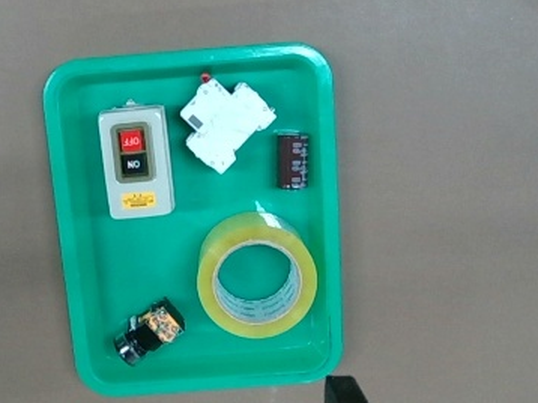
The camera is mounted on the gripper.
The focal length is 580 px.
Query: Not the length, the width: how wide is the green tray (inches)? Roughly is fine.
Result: 10
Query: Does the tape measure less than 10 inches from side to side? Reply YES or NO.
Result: YES
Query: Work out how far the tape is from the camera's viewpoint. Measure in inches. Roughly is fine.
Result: 22
